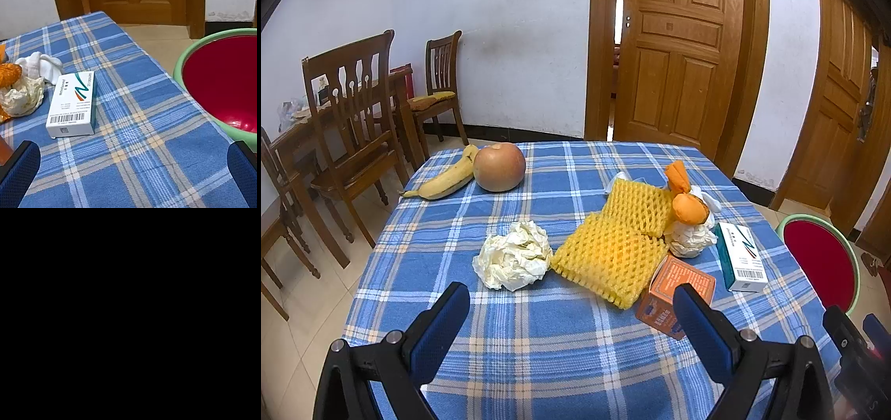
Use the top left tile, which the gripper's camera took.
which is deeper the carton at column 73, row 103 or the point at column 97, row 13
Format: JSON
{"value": "point at column 97, row 13"}
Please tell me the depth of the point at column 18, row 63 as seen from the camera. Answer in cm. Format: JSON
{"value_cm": 26.7}
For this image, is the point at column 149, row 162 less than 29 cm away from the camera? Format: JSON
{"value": true}
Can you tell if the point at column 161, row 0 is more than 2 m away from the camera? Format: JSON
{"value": false}
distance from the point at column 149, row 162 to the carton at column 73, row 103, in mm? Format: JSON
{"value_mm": 103}
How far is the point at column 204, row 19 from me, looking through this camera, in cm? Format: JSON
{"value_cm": 130.1}
